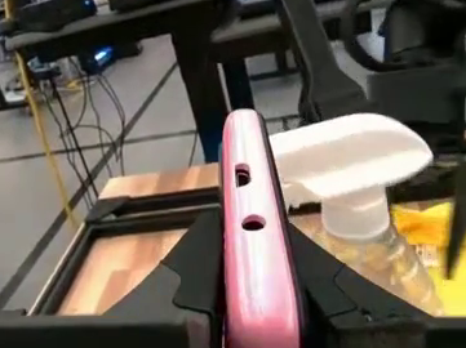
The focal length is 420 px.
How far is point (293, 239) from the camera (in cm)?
8.6
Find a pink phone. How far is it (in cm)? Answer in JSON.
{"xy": [262, 338], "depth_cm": 6.2}
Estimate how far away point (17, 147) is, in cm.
318.4
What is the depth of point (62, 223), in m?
2.09
